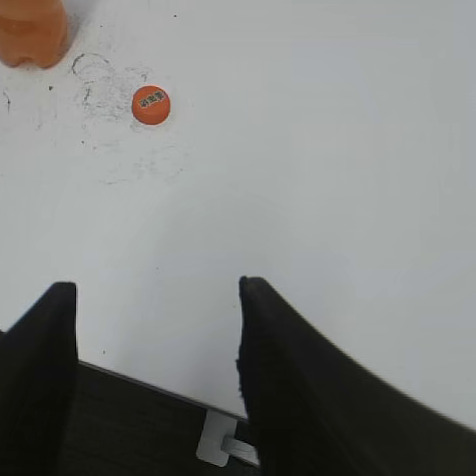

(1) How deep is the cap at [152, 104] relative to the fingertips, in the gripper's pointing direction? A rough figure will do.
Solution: about 11 inches
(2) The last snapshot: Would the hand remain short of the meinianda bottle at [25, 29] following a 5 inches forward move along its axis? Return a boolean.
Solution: true
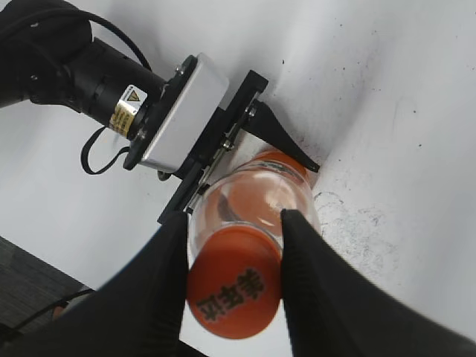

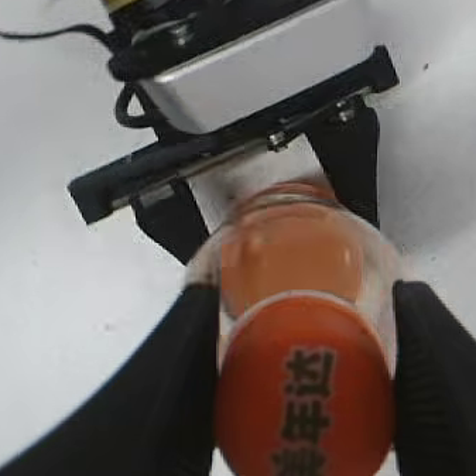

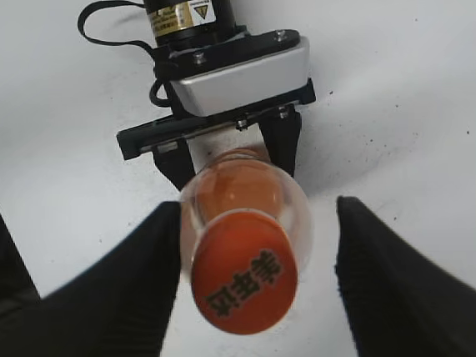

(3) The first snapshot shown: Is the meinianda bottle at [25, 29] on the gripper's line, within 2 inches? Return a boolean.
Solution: false
